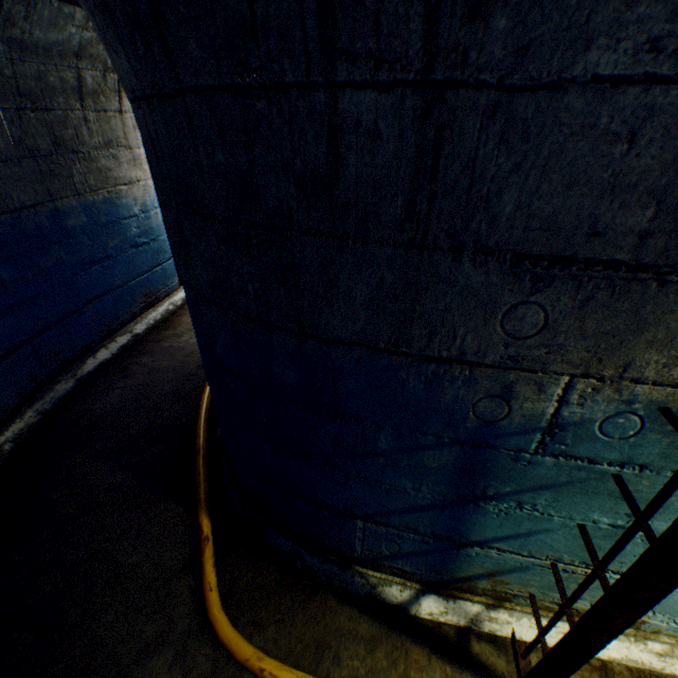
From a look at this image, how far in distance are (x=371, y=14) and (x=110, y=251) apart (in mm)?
3937

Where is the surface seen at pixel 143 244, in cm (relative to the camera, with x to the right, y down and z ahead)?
(-236, -114, 409)

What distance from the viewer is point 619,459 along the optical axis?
43.1 inches

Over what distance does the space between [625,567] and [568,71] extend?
1777 millimetres

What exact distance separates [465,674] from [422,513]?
89 cm

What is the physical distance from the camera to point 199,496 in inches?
90.1

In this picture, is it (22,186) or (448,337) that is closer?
(448,337)

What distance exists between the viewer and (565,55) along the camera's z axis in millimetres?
608

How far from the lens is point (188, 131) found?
988 mm

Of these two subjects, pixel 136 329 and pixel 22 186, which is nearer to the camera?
pixel 22 186

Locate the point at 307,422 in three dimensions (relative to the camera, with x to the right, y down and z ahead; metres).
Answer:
(-0.13, 0.34, 1.38)

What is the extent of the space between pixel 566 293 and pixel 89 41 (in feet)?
13.8

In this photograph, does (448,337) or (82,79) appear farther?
(82,79)

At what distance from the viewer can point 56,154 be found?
2.99 m

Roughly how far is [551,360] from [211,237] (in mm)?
1134

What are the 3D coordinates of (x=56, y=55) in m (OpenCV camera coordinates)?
(-2.31, -2.32, 2.78)

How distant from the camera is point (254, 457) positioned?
70.2 inches

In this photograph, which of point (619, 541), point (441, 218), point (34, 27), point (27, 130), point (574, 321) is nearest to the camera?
point (441, 218)

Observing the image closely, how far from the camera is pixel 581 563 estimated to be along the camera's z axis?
1.42 meters

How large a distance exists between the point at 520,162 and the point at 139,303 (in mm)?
4423

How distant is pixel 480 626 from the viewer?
67.7 inches

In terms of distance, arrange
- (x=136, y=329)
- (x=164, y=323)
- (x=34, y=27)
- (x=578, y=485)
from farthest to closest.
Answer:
1. (x=164, y=323)
2. (x=136, y=329)
3. (x=34, y=27)
4. (x=578, y=485)

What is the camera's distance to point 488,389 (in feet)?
3.43
